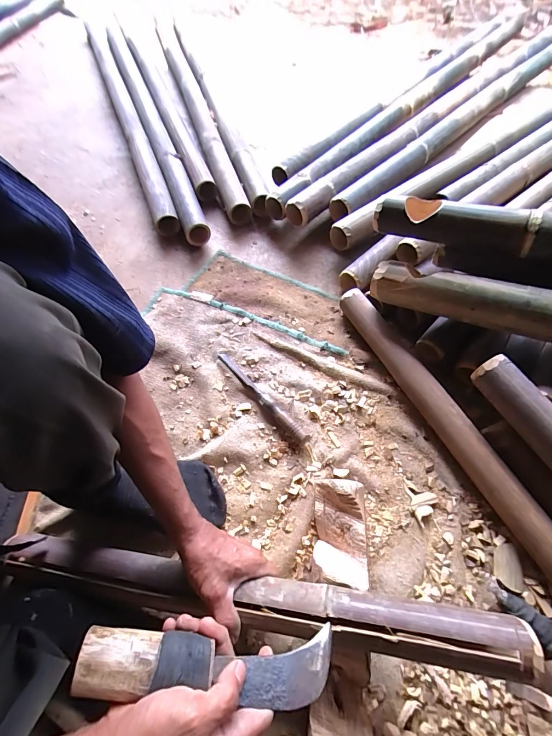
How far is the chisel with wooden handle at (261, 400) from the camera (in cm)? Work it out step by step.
Edge pixels: (218, 354), (304, 445)
Real size ~ 22.9 cm
Size in pixels = sqrt((304 - 218)**2 + (445 - 354)**2) = 125 px
Focal length ~ 330 px
Distance from the camera = focal length * real size / size in pixels = 330 * 22.9 / 125 = 60.5 cm
